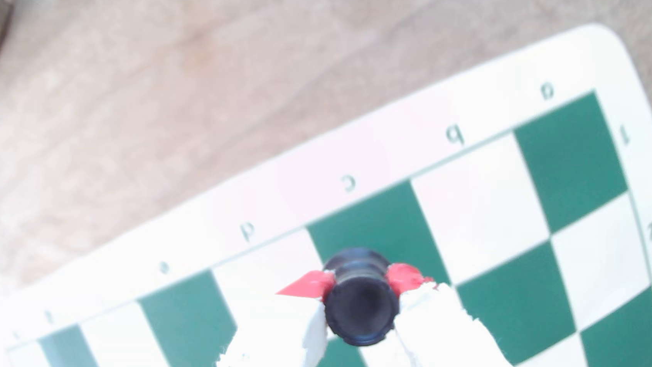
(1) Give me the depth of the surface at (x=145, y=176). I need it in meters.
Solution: Approximately 0.165 m
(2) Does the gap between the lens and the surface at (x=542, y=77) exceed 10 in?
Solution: No
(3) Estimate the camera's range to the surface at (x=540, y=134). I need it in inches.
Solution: Approximately 5.7 in
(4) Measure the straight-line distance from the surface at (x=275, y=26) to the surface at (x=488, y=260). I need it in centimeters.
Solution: Approximately 10.7 cm
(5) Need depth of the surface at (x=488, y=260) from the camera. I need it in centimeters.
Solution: Approximately 14.6 cm
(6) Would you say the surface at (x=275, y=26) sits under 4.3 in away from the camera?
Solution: No
